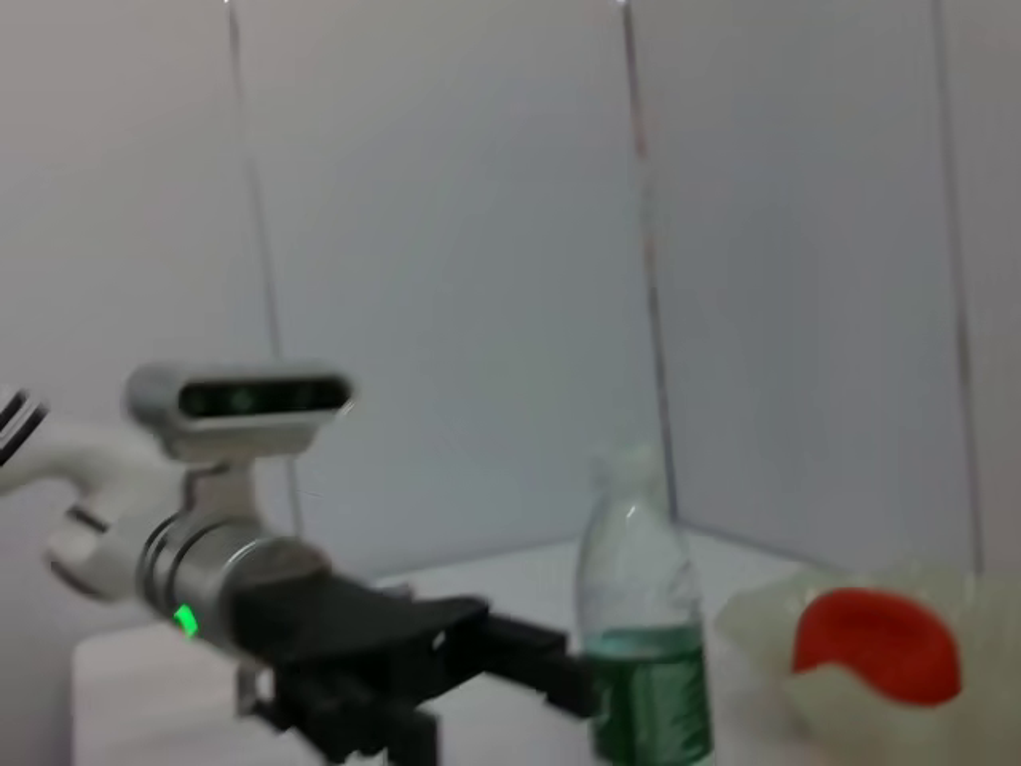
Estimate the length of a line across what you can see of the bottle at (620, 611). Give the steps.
True span ≈ 5.6 cm
Edge pixels: (578, 616), (698, 604)
Apparent span = sqrt((698 - 578)^2 + (616 - 604)^2) = 121 px
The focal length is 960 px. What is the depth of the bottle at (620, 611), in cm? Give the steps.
Depth = focal length * true span / apparent span = 960 * 5.6 / 121 = 44.4 cm
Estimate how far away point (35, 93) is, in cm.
81.0
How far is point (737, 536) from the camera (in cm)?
95.1
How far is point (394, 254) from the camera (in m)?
0.928
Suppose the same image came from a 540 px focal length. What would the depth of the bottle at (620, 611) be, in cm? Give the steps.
Depth = focal length * true span / apparent span = 540 * 5.6 / 121 = 25.0 cm
